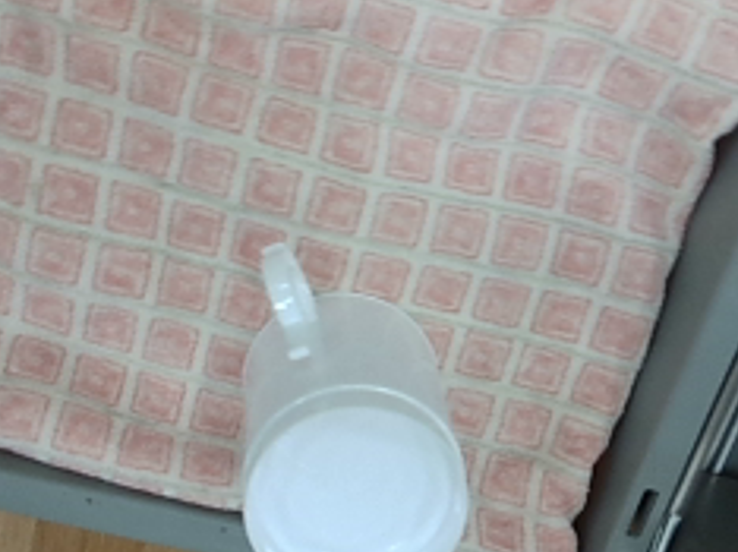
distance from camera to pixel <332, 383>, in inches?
11.0
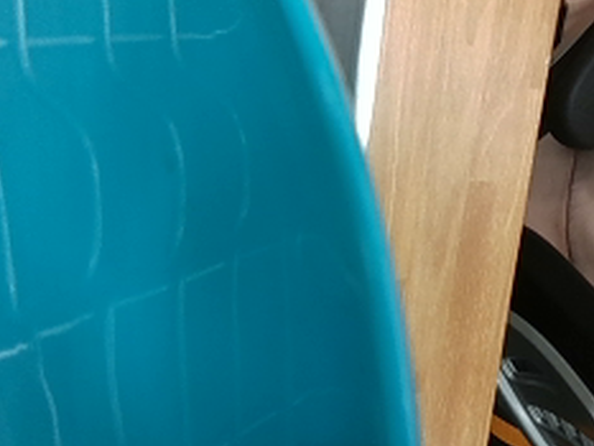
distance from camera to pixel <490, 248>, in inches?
14.1
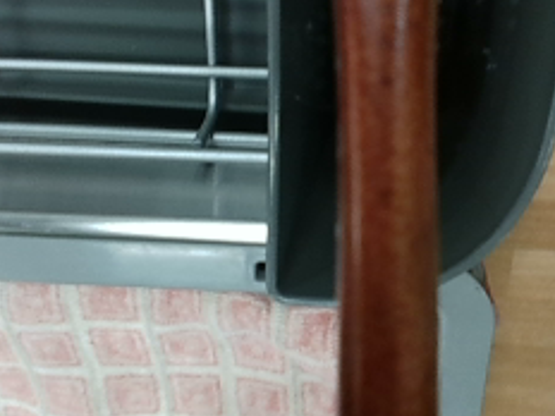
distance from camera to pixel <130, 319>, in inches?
9.3
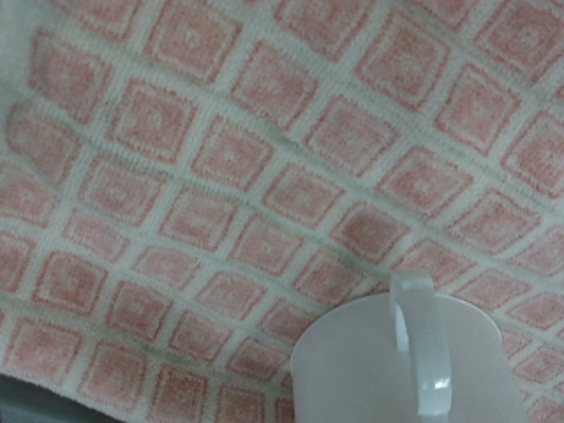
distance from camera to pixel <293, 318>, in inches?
6.8
